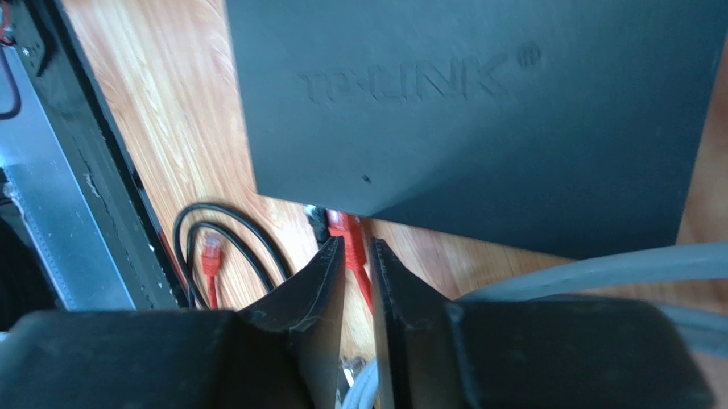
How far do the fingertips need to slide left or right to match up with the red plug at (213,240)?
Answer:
From here, 0.108 m to the left.
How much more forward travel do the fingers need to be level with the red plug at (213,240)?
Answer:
Estimated 0.070 m.
